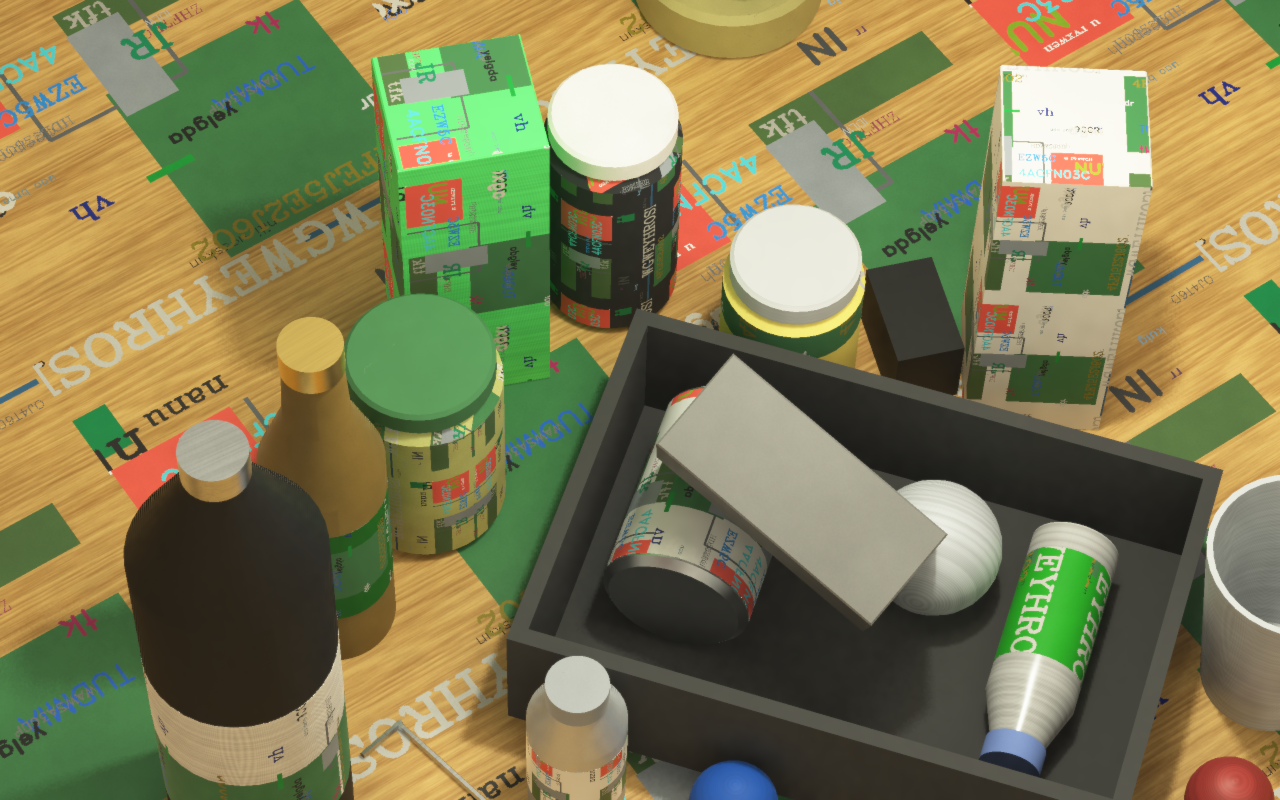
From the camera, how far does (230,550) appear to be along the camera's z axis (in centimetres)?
154.4

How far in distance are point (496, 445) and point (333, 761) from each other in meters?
0.19

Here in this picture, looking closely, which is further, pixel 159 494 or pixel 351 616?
pixel 351 616

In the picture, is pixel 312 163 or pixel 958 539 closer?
pixel 958 539

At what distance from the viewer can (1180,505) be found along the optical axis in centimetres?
183.0

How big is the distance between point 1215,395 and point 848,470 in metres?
0.29

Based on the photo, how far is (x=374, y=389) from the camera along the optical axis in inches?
69.47

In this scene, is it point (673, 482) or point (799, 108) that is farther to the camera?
point (799, 108)

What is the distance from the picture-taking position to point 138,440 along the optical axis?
189.4 cm

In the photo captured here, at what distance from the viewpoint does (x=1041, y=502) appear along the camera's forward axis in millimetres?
1866

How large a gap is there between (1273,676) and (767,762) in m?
0.24

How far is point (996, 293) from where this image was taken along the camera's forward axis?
181.1 cm

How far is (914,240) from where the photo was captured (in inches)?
77.71

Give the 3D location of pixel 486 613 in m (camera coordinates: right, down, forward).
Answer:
(-0.076, 0.106, 1.842)

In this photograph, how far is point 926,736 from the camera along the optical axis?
5.923 feet

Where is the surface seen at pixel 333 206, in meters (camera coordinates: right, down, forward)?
(-0.163, -0.103, 1.979)

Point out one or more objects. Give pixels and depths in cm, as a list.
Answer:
- bottle (1046, 643): 178.5 cm

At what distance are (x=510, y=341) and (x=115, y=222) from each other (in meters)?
0.24
